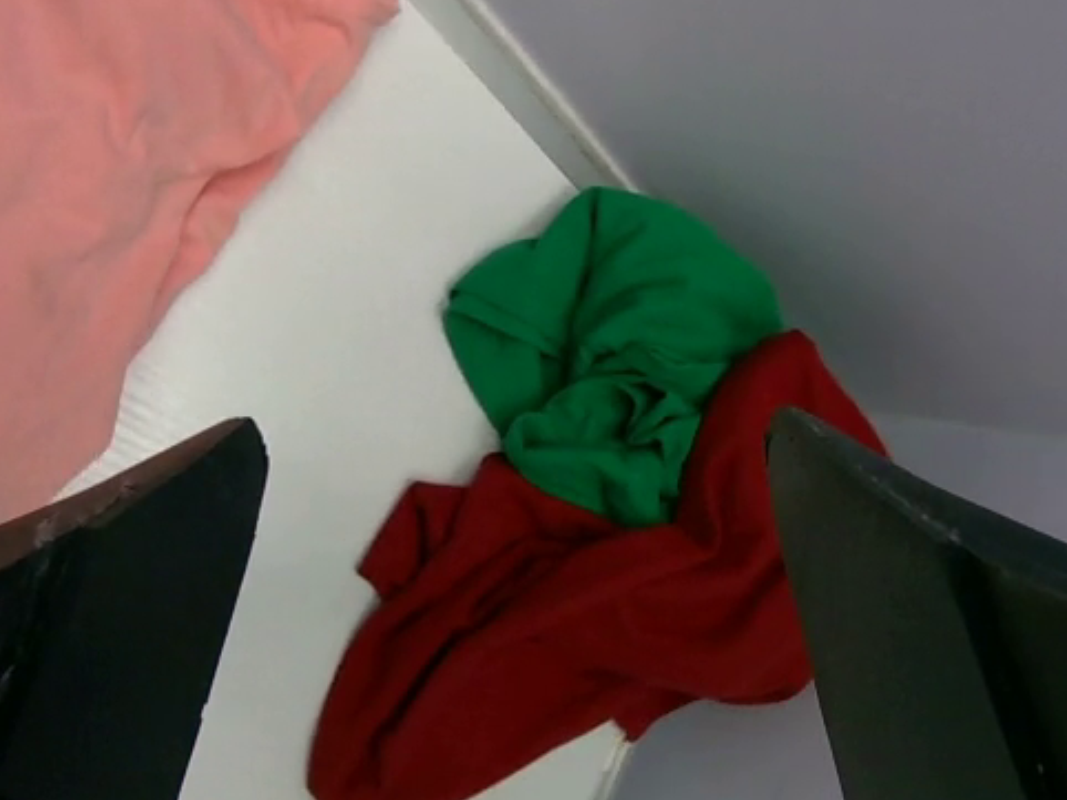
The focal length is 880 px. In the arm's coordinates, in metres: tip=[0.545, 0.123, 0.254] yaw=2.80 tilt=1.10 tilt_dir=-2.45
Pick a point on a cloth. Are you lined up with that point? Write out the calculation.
Cloth: at (596, 331)
Spot straight below the gripper: (119, 379)
Offset right in the picture ≈ 0.210 m
Offset up in the picture ≈ 0.011 m
Picture right, in the arm's axes = (cos(yaw), sin(yaw)) = (cos(2.80), sin(2.80)) = (-0.942, 0.335)
Picture up, in the arm's axes = (-sin(yaw), cos(yaw)) = (-0.335, -0.942)
Move = offset right × picture right + offset up × picture up = 0.210 × (-0.942, 0.335) + 0.011 × (-0.335, -0.942) = (-0.202, 0.060) m
Goal = tip + move = (0.545, 0.123) + (-0.202, 0.060) = (0.343, 0.183) m
Length of the move = √((-0.202)² + 0.060²) = 0.211 m
Lined up (within 0.02 m)? 0.211 ≥ 0.02, so no
